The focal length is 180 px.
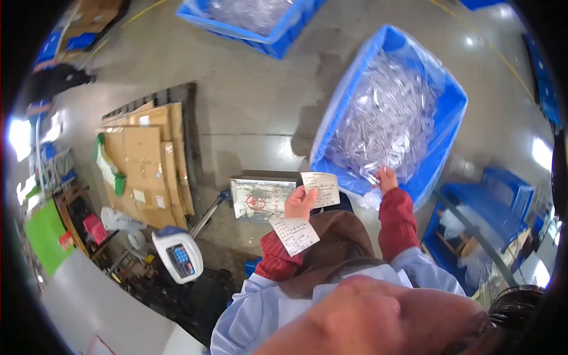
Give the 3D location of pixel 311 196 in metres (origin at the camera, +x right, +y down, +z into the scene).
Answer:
(0.046, 0.037, 0.371)

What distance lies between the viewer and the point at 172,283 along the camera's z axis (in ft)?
3.96

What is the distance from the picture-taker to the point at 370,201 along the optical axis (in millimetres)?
688

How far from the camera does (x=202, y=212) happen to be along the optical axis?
1282mm

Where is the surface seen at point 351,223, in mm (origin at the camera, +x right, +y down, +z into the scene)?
(215, 155, 590)

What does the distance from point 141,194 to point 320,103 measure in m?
1.40

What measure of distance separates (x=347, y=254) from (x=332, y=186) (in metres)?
0.24

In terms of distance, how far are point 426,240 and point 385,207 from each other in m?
1.40

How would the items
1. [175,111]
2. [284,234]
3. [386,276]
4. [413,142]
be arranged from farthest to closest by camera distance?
[175,111]
[413,142]
[284,234]
[386,276]

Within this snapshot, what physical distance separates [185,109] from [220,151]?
376mm

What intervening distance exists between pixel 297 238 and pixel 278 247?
4.5 cm

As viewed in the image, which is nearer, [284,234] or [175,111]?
[284,234]

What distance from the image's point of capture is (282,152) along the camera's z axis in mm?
1081

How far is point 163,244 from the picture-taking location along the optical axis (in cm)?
52.7

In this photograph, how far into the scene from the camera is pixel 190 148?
101.9 cm

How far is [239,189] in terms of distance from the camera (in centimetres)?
109.5

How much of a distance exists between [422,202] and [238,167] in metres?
1.11

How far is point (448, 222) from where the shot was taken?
88.1cm

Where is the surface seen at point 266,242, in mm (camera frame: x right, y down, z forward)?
(-47, 133, 357)

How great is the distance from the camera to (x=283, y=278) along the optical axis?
0.35 meters

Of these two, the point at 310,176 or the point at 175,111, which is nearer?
the point at 310,176

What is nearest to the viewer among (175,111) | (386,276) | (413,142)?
(386,276)

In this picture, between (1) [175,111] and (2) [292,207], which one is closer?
(2) [292,207]
